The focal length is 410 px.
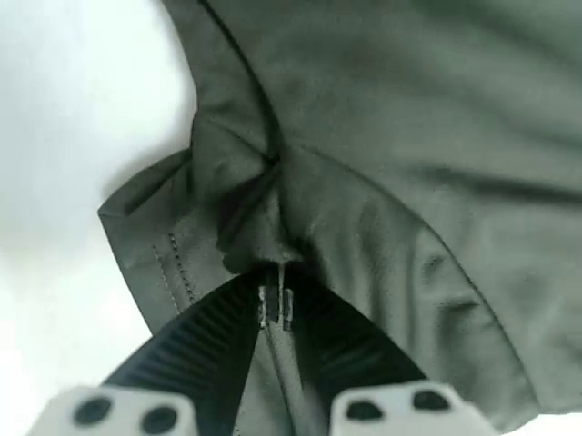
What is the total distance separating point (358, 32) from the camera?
11.1 cm

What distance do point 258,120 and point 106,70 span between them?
0.150 feet

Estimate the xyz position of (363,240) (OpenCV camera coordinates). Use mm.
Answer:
(25, 9, 131)

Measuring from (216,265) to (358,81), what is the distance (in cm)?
7.2

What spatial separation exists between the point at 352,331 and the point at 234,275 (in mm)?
50

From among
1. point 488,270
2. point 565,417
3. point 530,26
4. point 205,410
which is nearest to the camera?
point 205,410

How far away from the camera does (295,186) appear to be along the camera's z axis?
0.125 meters

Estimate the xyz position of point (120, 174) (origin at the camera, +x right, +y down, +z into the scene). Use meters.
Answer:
(-0.052, -0.012, 0.130)

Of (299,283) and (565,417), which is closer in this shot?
(299,283)

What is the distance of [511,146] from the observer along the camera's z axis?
123 millimetres

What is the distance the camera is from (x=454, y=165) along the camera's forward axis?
0.407 ft

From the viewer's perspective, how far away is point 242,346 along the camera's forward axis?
0.103 meters

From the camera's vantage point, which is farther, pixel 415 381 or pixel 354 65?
pixel 354 65

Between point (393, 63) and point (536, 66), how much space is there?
0.130 ft

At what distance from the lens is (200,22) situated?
109 mm

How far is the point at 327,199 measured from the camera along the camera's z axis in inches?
4.98

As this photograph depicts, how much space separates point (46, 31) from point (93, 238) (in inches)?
2.50

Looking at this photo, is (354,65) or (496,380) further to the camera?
(496,380)

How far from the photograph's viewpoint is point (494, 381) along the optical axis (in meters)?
0.150

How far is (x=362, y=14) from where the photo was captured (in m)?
0.109

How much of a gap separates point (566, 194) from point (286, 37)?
97mm

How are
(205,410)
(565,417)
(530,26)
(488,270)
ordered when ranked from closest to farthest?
(205,410)
(530,26)
(488,270)
(565,417)

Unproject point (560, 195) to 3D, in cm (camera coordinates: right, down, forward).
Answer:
(8.5, -0.5, 12.8)
